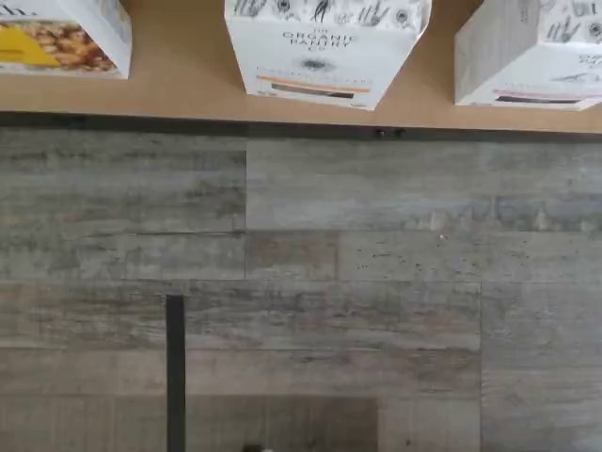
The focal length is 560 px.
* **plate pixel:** Not visible.
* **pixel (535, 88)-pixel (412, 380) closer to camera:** Pixel (535, 88).
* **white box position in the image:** (324, 53)
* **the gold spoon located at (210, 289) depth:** Not in view.
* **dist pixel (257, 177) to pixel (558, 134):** 32.0 centimetres.
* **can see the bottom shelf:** Yes.
